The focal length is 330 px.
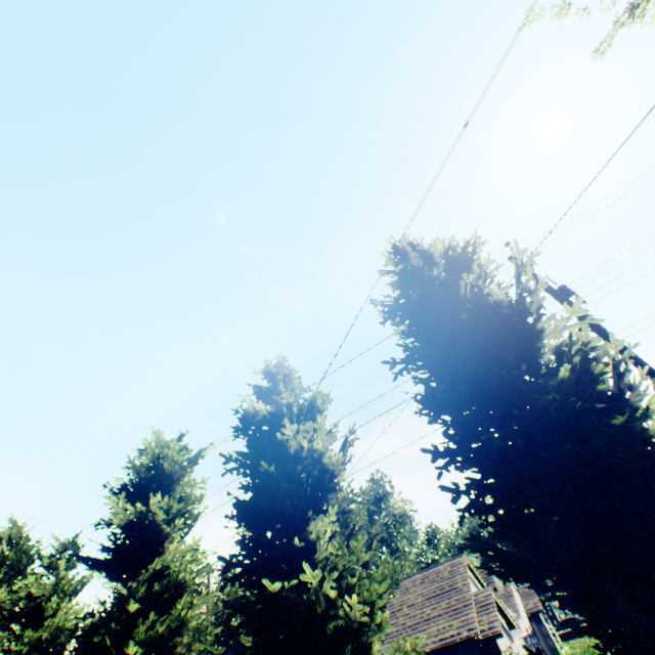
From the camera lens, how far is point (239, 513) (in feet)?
23.9

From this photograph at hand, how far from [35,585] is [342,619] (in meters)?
12.3

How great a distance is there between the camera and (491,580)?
29328mm

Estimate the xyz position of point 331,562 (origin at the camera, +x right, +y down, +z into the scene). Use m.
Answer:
(0.07, 4.61, 6.43)

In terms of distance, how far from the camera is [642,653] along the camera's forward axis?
4246mm

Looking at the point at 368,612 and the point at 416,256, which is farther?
the point at 416,256

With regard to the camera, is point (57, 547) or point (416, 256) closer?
point (416, 256)

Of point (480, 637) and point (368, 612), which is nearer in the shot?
point (368, 612)

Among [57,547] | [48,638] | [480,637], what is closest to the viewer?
[48,638]

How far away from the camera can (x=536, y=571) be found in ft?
15.2

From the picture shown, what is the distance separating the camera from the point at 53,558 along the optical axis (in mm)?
12273

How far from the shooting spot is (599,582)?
13.9ft

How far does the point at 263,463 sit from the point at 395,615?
2622 cm

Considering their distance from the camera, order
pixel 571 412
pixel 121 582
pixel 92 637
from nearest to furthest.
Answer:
1. pixel 571 412
2. pixel 92 637
3. pixel 121 582

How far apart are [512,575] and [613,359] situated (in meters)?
3.72

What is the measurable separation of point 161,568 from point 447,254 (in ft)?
37.1

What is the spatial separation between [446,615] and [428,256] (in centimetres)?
2542

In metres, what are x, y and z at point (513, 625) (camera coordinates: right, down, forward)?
(12.79, 20.54, 22.55)

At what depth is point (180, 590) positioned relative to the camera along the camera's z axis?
9.01 metres

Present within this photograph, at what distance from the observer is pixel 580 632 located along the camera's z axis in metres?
4.68

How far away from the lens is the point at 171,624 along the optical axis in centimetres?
816

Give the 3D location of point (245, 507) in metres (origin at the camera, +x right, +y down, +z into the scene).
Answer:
(-1.85, 4.03, 7.34)

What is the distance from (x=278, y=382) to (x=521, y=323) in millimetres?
6999
